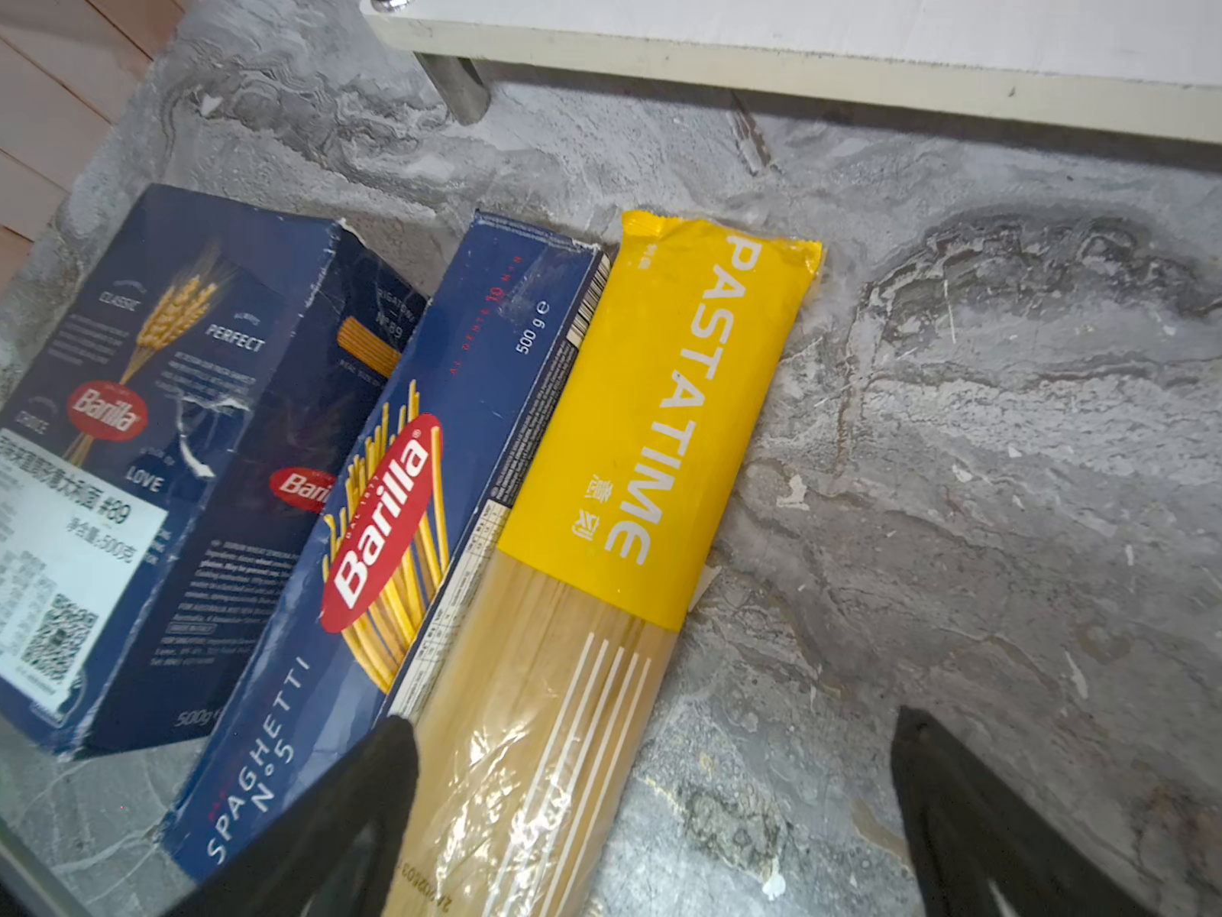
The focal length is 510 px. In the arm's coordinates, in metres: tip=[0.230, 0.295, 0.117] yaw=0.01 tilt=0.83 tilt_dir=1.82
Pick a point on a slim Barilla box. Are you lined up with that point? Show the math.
Slim Barilla box: pixel (425, 476)
Going straight down, the gripper lands at: (728, 696)
Gap right in the picture ~ -0.109 m
Gap up in the picture ~ 0.074 m
Picture right, in the arm's axes = (cos(yaw), sin(yaw)) = (cos(0.01), sin(0.01)) = (1.000, 0.010)
Picture up, in the arm's axes = (-sin(yaw), cos(yaw)) = (-0.010, 1.000)
Move = gap right * picture right + gap up * picture up = -0.109 * (1.000, 0.010) + 0.074 * (-0.010, 1.000) = (-0.110, 0.073) m
Target = tip + move = (0.230, 0.295) + (-0.110, 0.073) = (0.120, 0.368) m
Length of the move = sqrt((-0.110)**2 + 0.073**2) = 0.132 m
Lined up (within 0.02 m)? 0.132 >= 0.02, so no
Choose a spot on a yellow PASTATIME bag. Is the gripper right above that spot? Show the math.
Yellow PASTATIME bag: pixel (647, 413)
Going straight down, the gripper lands at: (728, 696)
Gap right in the picture ~ -0.023 m
Gap up in the picture ~ 0.094 m
Picture right, in the arm's axes = (cos(yaw), sin(yaw)) = (cos(0.01), sin(0.01)) = (1.000, 0.010)
Picture up, in the arm's axes = (-sin(yaw), cos(yaw)) = (-0.010, 1.000)
Move = gap right * picture right + gap up * picture up = -0.023 * (1.000, 0.010) + 0.094 * (-0.010, 1.000) = (-0.024, 0.094) m
Target = tip + move = (0.230, 0.295) + (-0.024, 0.094) = (0.206, 0.389) m
Length of the move = sqrt((-0.024)**2 + 0.094**2) = 0.097 m
Lined up (within 0.02 m)? 0.097 >= 0.02, so no
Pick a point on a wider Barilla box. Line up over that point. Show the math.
Wider Barilla box: pixel (164, 413)
Going straight down, the gripper lands at: (728, 696)
Gap right in the picture ~ -0.201 m
Gap up in the picture ~ 0.093 m
Picture right, in the arm's axes = (cos(yaw), sin(yaw)) = (cos(0.01), sin(0.01)) = (1.000, 0.010)
Picture up, in the arm's axes = (-sin(yaw), cos(yaw)) = (-0.010, 1.000)
Move = gap right * picture right + gap up * picture up = -0.201 * (1.000, 0.010) + 0.093 * (-0.010, 1.000) = (-0.202, 0.091) m
Target = tip + move = (0.230, 0.295) + (-0.202, 0.091) = (0.028, 0.386) m
Length of the move = sqrt((-0.202)**2 + 0.091**2) = 0.222 m
Already lined up (within 0.02 m)? 0.222 >= 0.02, so no
